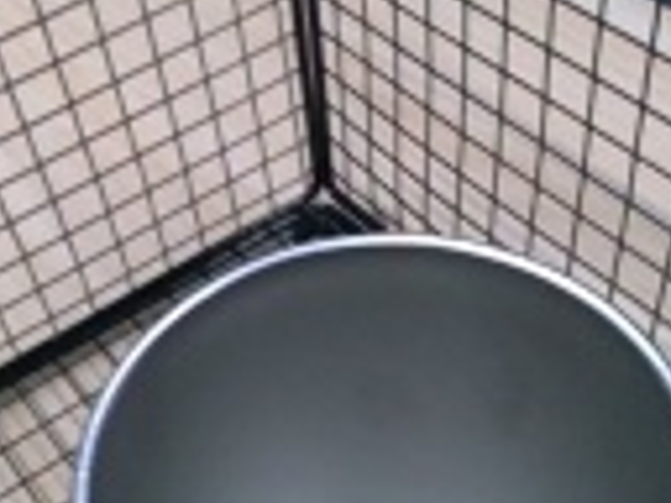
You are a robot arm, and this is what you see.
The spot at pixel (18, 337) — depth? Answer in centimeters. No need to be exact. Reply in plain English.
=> The range from the camera to the spot at pixel (18, 337) is 32 centimeters.
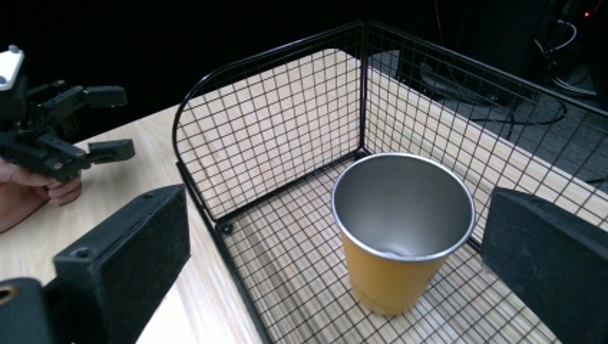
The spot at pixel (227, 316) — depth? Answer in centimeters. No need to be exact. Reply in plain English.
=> The range from the camera to the spot at pixel (227, 316) is 27 centimeters.
